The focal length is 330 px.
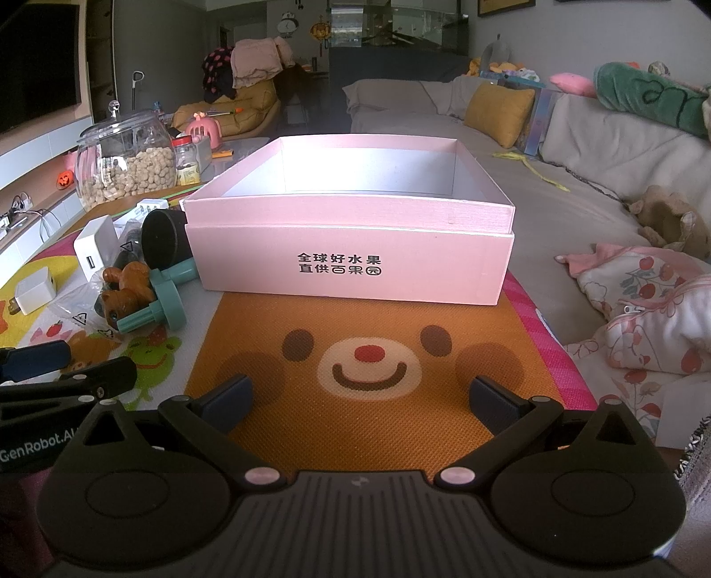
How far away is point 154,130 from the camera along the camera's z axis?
23.38 inches

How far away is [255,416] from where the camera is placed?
0.140 metres

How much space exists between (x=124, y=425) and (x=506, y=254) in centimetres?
19.0

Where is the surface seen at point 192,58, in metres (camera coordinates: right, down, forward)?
(-2.141, -3.094, 3.006)

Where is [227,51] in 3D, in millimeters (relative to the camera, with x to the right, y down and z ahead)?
(-1007, -1895, 1867)

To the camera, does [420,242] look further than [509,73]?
No

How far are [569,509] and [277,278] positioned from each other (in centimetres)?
19.1

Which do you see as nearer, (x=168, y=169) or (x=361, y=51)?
(x=168, y=169)

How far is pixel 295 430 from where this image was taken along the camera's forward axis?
136mm

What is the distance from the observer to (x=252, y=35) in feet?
12.573

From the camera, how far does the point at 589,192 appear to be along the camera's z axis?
0.639 metres

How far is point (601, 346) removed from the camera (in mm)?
256

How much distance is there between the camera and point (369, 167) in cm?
33.4

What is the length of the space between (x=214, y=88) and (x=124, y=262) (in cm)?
250.4

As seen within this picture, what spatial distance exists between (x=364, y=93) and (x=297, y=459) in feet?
6.847

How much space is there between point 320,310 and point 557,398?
143 millimetres

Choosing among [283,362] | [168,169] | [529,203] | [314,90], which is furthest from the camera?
[314,90]

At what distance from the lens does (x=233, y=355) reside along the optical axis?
17.0 cm

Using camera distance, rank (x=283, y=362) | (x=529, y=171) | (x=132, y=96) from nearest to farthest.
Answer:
(x=283, y=362), (x=529, y=171), (x=132, y=96)

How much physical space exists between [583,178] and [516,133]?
368mm

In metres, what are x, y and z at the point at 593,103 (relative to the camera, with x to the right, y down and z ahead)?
(0.714, -0.598, 0.690)

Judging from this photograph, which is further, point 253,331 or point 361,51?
point 361,51

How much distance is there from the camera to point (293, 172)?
0.336 meters
